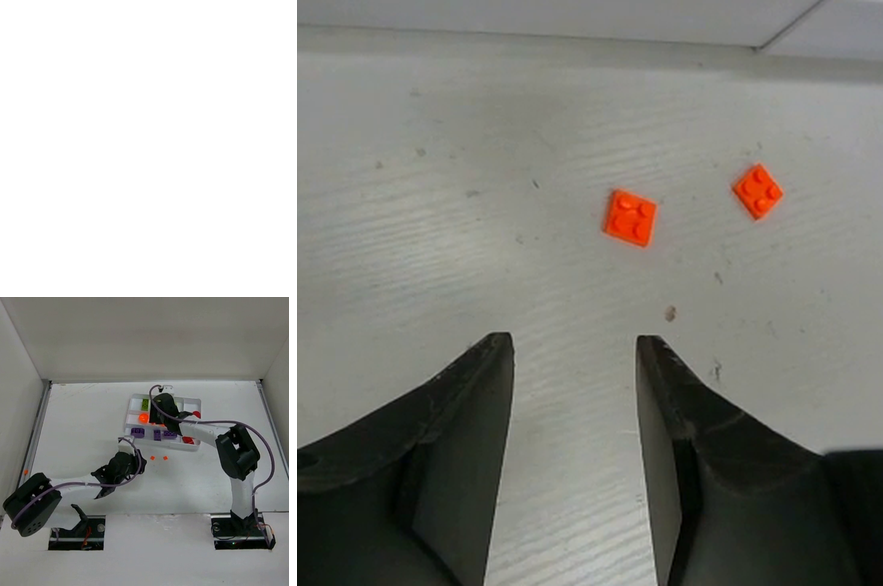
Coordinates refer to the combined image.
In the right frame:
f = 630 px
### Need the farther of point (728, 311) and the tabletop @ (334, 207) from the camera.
My answer is point (728, 311).

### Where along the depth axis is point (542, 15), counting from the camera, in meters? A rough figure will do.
Roughly 0.20 m.

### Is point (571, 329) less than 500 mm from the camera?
Yes.

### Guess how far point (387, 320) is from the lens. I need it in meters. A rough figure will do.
Estimated at 0.18 m.

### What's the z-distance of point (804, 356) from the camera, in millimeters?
The camera is 237 mm from point (804, 356).

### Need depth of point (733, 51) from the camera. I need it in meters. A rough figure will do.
Estimated at 0.24 m.

